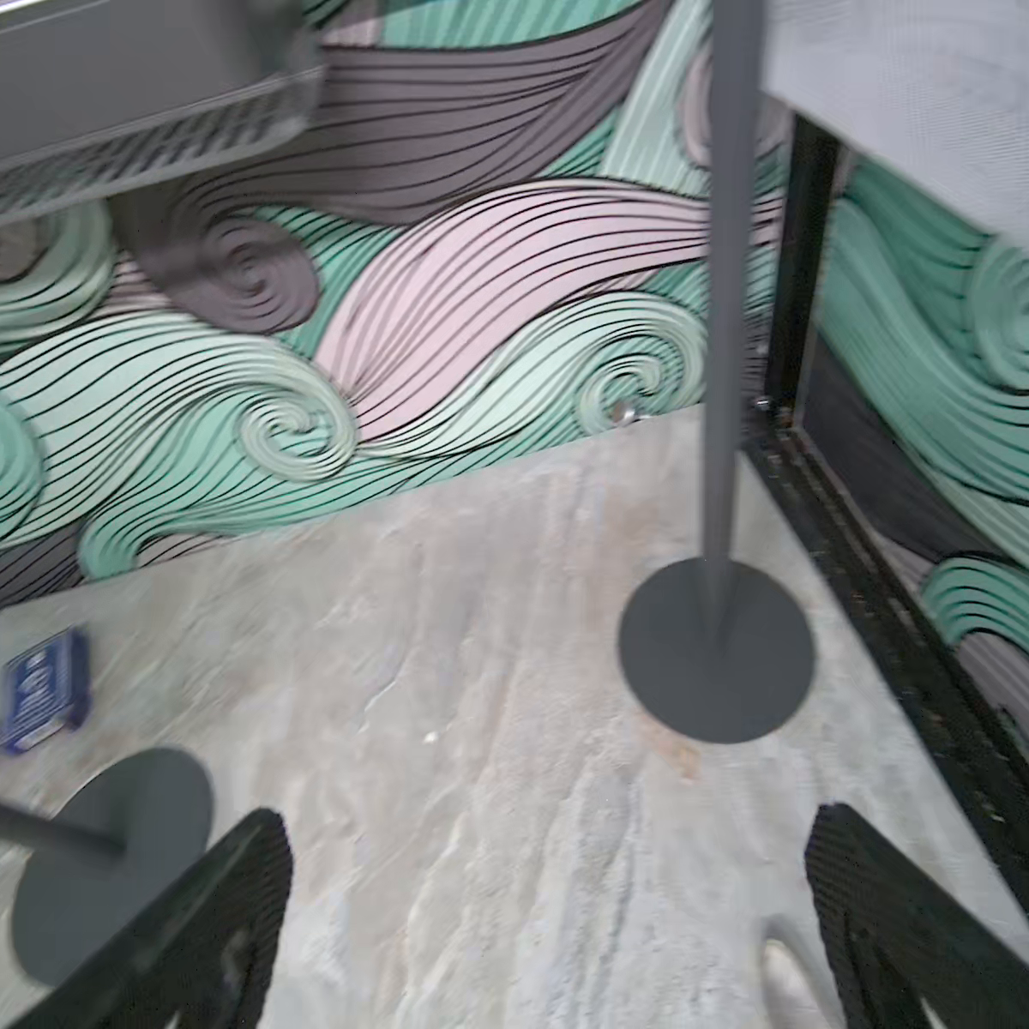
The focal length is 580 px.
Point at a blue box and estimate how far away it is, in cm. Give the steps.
Position in the image: (44, 676)
Opposite edges: (3, 690), (88, 690)
Size in pixels = 88 - 3 = 85 px
Actual size: about 7.3 cm
Distance = focal length * actual size / size in pixels = 580 * 7.3 / 85 = 49.8 cm
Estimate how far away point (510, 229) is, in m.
0.468
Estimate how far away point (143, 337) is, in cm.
48.6
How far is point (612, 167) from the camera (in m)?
0.447
